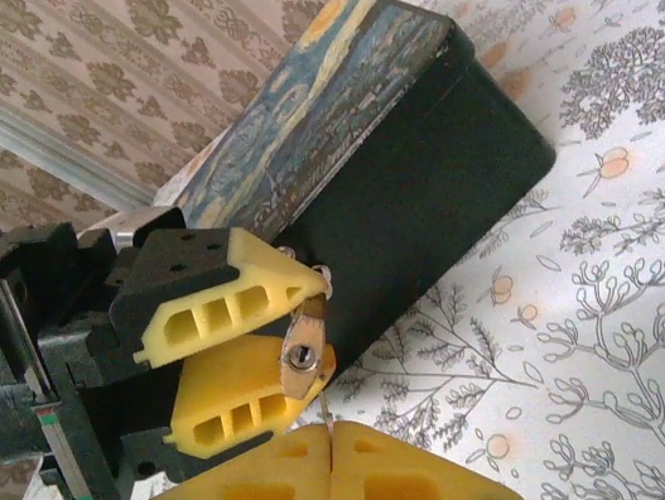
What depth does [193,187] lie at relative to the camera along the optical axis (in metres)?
0.35

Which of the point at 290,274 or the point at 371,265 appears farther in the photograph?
the point at 371,265

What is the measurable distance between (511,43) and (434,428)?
232mm

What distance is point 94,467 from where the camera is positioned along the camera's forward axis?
148 mm

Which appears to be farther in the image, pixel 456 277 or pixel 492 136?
pixel 456 277

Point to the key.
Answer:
(326, 410)

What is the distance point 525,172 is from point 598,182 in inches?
1.23

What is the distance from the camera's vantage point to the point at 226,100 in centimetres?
69.8

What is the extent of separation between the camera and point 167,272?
149 millimetres

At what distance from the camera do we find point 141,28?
62.3cm

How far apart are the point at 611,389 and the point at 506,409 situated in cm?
3.9

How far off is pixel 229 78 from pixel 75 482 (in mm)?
603

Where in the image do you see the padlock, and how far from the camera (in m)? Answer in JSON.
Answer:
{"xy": [303, 356], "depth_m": 0.161}

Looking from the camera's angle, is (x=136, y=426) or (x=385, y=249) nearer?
(x=136, y=426)

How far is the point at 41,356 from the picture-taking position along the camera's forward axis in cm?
13.8

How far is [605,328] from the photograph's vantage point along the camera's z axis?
0.581 ft

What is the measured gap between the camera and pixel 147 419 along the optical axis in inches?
6.27

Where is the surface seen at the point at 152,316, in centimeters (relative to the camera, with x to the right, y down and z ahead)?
(-5.3, 1.9, 14.2)

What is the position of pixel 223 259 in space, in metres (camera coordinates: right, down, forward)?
(-0.034, 0.003, 0.154)
